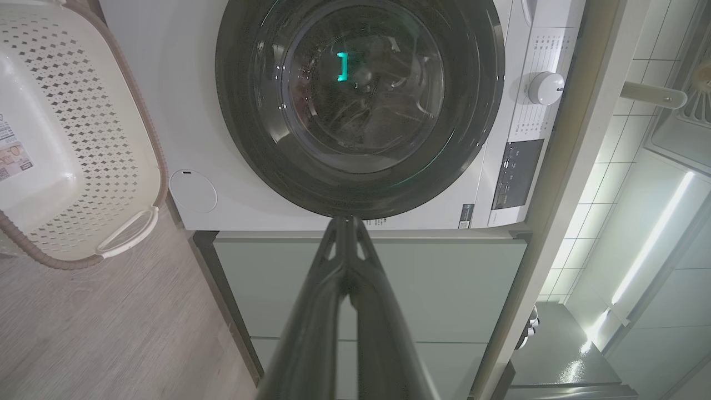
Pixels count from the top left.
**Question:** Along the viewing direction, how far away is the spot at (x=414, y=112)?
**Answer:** Maybe 52.0 cm.

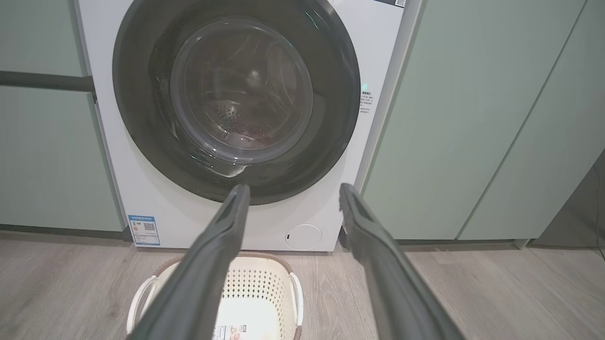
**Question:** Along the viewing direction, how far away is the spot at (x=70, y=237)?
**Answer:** Maybe 69.8 cm.

